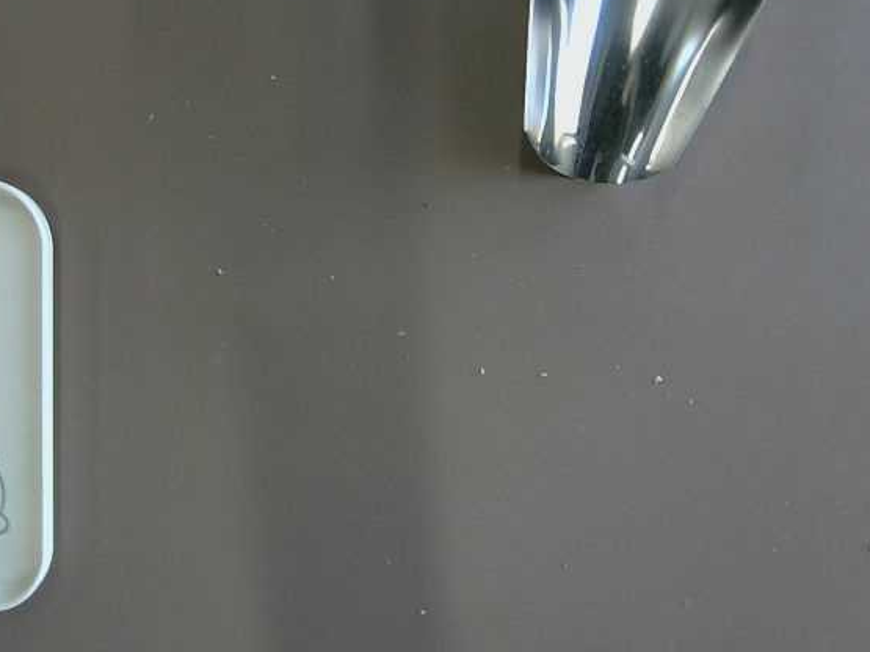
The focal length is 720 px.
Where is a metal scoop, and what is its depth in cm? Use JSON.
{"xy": [652, 25], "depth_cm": 30.6}
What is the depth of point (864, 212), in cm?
32.3
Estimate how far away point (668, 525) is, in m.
0.339
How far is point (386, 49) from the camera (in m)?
0.347
